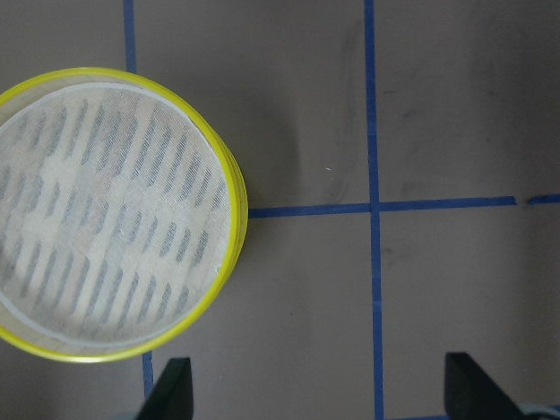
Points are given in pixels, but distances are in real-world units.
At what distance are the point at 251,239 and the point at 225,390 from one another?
163 millimetres

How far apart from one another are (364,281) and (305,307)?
0.068 meters

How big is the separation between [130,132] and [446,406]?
0.293m

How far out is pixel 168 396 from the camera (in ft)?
0.389

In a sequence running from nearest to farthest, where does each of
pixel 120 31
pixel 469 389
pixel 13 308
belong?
pixel 469 389 → pixel 13 308 → pixel 120 31

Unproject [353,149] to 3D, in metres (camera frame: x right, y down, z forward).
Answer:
(0.076, -0.063, 0.429)

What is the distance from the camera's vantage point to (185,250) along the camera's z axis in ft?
1.126

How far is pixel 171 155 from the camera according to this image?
1.108 ft

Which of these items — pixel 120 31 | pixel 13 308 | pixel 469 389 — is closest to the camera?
pixel 469 389

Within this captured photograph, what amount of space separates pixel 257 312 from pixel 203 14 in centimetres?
31.0

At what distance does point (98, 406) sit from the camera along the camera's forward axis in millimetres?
438

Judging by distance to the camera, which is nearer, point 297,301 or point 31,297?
point 31,297

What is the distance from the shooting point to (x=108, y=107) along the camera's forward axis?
332 mm

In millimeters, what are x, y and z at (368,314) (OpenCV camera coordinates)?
(95, 112, 441)

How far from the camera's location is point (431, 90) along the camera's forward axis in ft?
1.403

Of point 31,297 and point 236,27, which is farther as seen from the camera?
point 236,27

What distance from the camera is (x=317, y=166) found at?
429 millimetres

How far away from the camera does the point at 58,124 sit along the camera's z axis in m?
0.332

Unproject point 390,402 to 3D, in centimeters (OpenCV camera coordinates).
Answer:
(12.0, 20.9, 44.7)

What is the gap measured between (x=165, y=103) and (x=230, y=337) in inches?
9.71

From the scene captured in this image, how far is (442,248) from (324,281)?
13.0 cm

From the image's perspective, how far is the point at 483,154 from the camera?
434 millimetres
